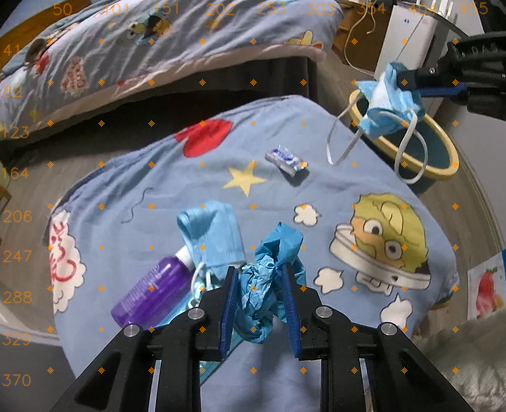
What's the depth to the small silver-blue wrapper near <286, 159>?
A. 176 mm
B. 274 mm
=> B.
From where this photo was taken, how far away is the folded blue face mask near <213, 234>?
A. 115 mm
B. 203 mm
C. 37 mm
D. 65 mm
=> B.
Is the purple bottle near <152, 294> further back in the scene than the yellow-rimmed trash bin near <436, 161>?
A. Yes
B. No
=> B.
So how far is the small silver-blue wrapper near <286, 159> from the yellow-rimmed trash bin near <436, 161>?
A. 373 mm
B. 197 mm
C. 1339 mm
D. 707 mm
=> A.
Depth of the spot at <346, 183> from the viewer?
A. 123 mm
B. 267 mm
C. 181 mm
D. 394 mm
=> B.
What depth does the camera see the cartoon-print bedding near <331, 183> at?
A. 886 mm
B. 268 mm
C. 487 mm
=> B.
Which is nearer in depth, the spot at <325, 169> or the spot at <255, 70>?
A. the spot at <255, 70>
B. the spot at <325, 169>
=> B.
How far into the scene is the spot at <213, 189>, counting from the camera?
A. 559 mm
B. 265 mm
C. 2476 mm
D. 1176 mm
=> B.
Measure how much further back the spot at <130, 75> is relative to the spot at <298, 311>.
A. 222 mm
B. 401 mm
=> B.
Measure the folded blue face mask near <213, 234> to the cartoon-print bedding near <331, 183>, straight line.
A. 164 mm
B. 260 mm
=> A.
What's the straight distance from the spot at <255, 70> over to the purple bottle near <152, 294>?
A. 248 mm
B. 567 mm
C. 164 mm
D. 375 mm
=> B.
